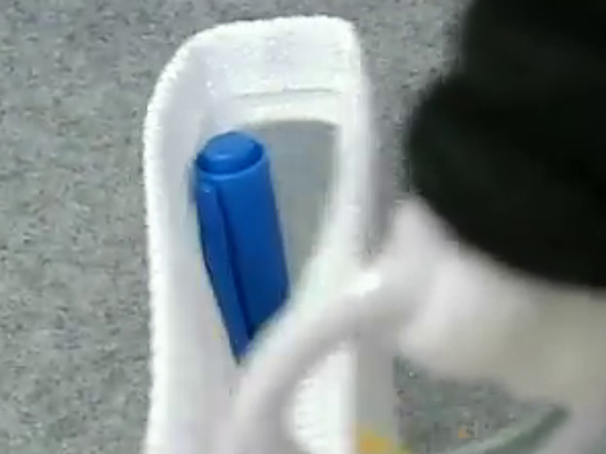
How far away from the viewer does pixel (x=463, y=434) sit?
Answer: 32.1 cm.
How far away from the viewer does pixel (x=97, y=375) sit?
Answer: 32.0 cm.
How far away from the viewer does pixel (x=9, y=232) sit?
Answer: 35.0 cm.
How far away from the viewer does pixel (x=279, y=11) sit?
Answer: 43.7 cm.
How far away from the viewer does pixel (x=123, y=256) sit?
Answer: 34.9 cm.
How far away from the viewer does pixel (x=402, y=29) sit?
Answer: 43.8 cm.
